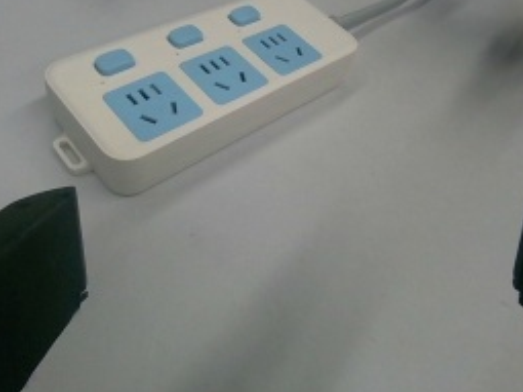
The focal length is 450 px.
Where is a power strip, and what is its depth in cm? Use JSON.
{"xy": [163, 95], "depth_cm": 21.1}
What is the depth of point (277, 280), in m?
0.197
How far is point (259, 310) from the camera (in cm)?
18.7
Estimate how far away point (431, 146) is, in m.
0.266
